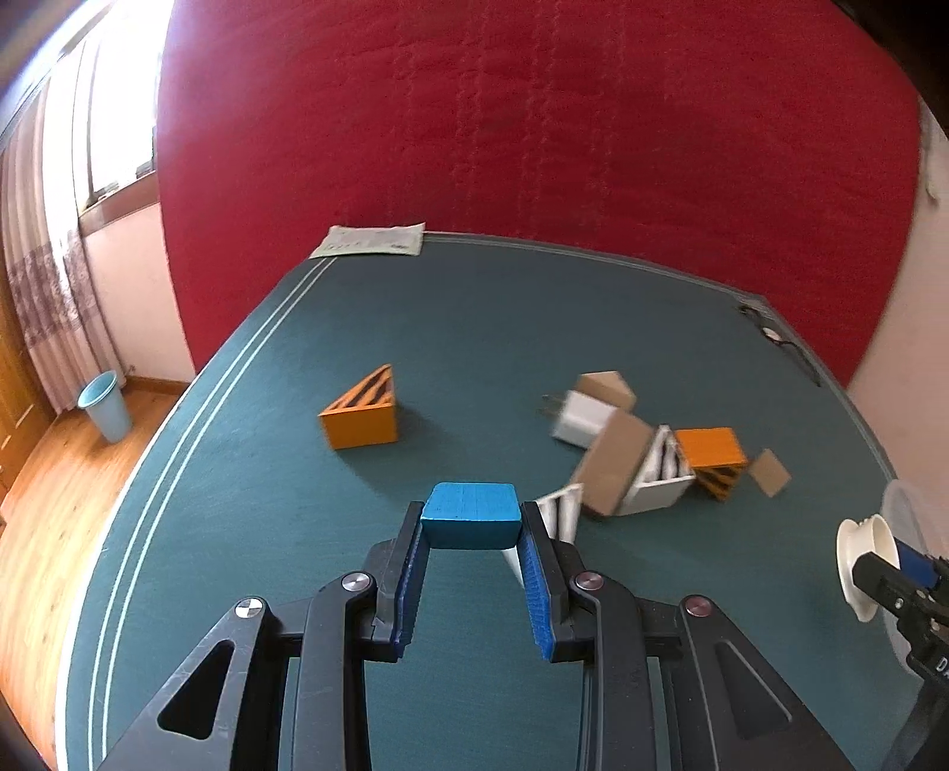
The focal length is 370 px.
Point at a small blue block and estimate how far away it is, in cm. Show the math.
Pixel: (462, 515)
Endpoints: (421, 514), (520, 517)
Apparent size = √((520 - 421)² + (517 - 514)²) = 99 px
True size ≈ 2.8 cm
Distance from the camera = focal length × true size / apparent size = 370 × 2.8 / 99 = 10.5 cm
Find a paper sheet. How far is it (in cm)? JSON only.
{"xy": [341, 242], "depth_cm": 43.8}
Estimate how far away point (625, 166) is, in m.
0.42
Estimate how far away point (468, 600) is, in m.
0.15
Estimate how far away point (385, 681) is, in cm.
11.6
